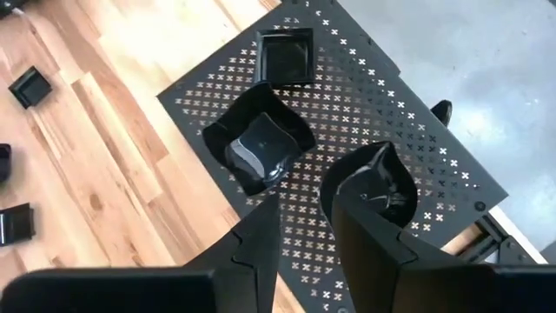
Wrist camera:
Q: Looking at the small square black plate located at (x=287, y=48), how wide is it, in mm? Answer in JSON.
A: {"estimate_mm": 61}
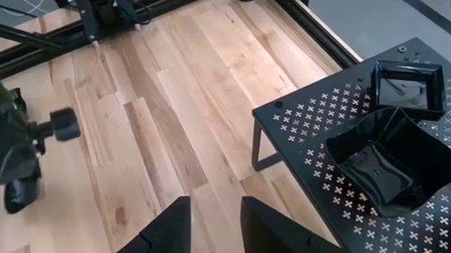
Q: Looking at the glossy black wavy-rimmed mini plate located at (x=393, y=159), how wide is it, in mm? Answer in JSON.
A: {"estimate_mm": 81}
